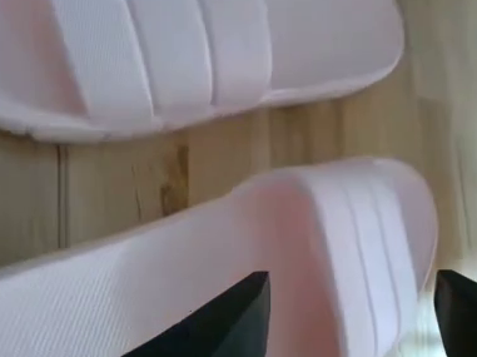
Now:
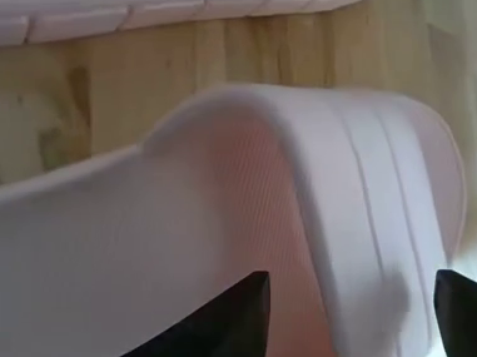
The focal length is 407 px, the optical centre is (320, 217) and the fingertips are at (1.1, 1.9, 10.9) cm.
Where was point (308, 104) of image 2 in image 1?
[321, 177]
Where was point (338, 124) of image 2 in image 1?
[340, 190]
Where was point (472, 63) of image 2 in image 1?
[455, 124]
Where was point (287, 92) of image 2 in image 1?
[309, 170]
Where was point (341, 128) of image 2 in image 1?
[342, 192]
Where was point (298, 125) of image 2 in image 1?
[315, 191]
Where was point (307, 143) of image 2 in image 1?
[324, 199]
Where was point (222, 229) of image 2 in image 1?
[266, 250]
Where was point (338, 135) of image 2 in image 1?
[340, 197]
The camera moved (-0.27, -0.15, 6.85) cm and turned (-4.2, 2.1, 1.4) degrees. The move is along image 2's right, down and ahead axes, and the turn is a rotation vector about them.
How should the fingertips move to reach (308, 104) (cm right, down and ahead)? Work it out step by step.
Match in image 1: (321, 177)
Lens distortion: small
Without the rotation = (321, 177) rotated by (4.2, -2.1, -1.4) degrees = (305, 147)
Shift in y = 147 - 104 = 43 px
Pixels from centre = 147 - 217 = -70 px
Depth = (focal length * move down - pixels from centre * move ahead) / shift = (407 * (-0.15) - (-70) * 6.85) / 43 = (-61.05 - (-479.5)) / 43 = 418.45 / 43 = 9.7 cm
Right of the camera = (x - centre x) * depth / focal length = (308 - 320) * 9.7 / 407 = -0.3 cm
Down from the camera = (y - centre y) * depth / focal length = (104 - 217) * 9.7 / 407 = -2.7 cm
From the fingertips = (right, down, depth) - fingertips = (-0.3, -2.7, 9.7) - (1.1, 1.9, 10.9) = (-1.4, -4.6, -1.2) cm
Is that point where the fingertips would close? no
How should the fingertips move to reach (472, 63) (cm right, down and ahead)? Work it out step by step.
Match in image 1: (455, 124)
Lens distortion: small
Without the rotation = (455, 124) rotated by (4.2, -2.1, -1.4) degrees = (438, 90)
Shift in x = 438 - 472 = -34 px
Pixels from centre = 438 - 320 = 118 px
Depth = (focal length * move right - pixels from centre * move ahead) / shift = (407 * (-0.27) - 118 * 6.85) / (-34) = (-109.89 - 808.3) / (-34) = -918.19 / (-34) = 27.0 cm
Right of the camera = (x - centre x) * depth / focal length = (472 - 320) * 27.0 / 407 = 10.1 cm
Down from the camera = (y - centre y) * depth / focal length = (63 - 217) * 27.0 / 407 = -10.2 cm
From the fingertips = (right, down, depth) - fingertips = (10.1, -10.2, 27.0) - (1.1, 1.9, 10.9) = (9.0, -12.1, 16.1) cm
Is that point where the fingertips would close? no
